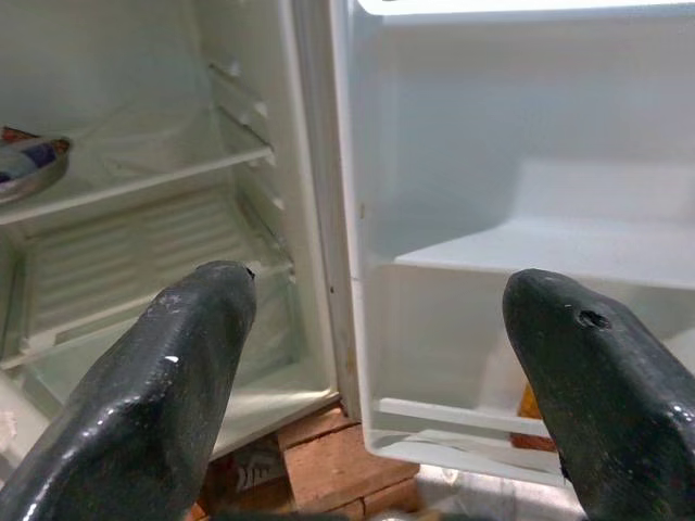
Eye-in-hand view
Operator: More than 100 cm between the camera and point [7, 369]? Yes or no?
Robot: no
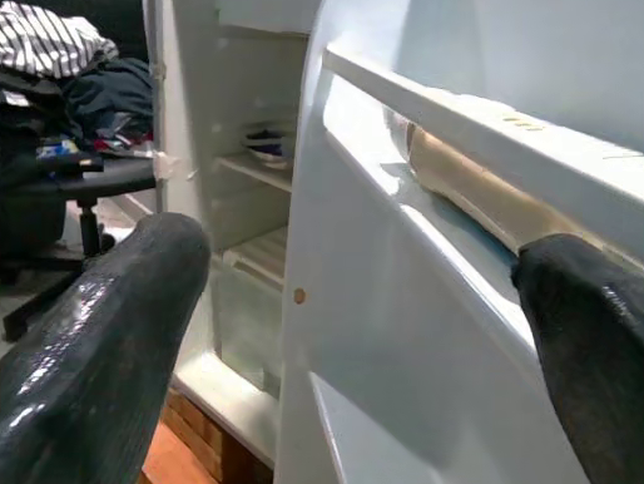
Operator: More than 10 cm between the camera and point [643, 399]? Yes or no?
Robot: no
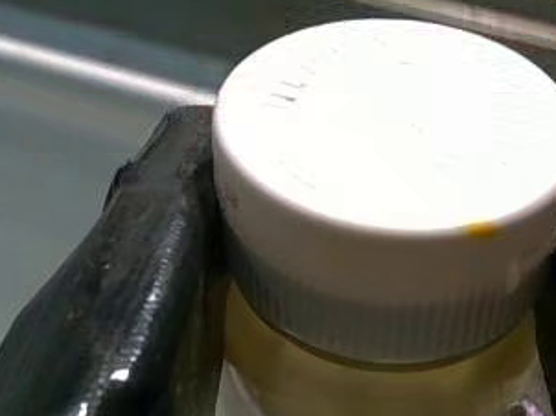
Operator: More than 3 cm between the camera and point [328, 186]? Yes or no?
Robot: yes
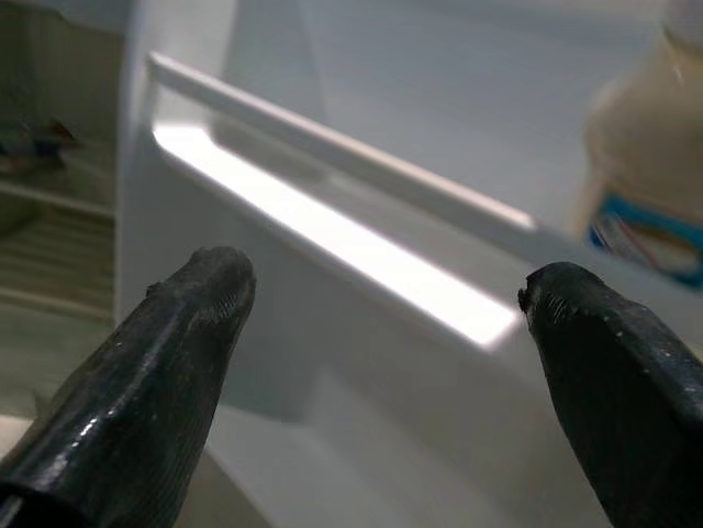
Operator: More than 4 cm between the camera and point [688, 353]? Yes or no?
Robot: yes
